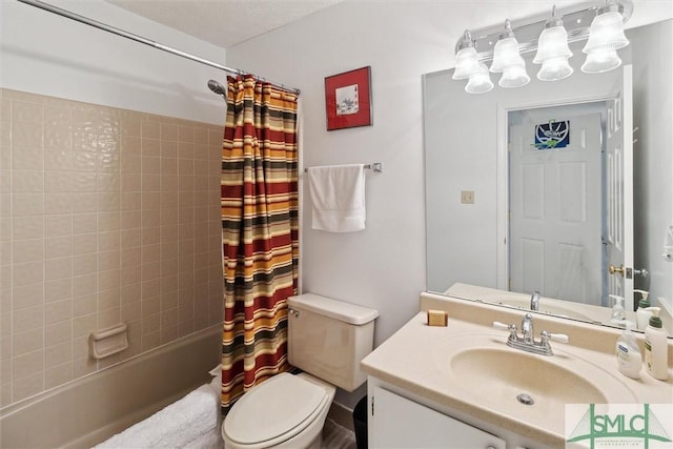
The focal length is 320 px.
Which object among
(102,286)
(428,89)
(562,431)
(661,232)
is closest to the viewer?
(562,431)

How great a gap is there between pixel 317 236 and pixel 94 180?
124 centimetres

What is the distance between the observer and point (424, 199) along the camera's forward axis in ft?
4.78

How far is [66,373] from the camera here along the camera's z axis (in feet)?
5.39

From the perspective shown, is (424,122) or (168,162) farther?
(168,162)

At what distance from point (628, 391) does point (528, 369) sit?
0.25 metres

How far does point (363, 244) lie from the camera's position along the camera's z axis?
1.65 m

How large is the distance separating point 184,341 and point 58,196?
1.13 meters

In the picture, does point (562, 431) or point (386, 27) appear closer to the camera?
point (562, 431)

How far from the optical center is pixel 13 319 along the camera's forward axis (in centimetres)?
149

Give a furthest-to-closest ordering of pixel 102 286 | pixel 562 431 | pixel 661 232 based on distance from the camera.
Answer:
pixel 102 286 > pixel 661 232 > pixel 562 431

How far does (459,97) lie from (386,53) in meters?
0.43

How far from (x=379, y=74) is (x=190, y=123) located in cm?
133

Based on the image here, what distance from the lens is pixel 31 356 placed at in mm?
1538

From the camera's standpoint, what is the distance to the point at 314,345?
1.62 metres

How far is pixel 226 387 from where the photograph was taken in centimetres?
160

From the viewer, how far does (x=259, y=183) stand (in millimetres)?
1621

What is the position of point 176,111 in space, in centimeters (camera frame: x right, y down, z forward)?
(-104, -73, 206)

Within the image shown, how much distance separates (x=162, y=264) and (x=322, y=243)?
105 centimetres

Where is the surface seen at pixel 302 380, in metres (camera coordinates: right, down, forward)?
(-0.17, 0.76, 1.56)

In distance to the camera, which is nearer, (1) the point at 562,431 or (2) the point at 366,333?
(1) the point at 562,431

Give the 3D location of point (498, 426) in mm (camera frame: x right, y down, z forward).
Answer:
(409, 508, 800)

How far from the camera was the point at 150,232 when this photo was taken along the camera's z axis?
1.95 m
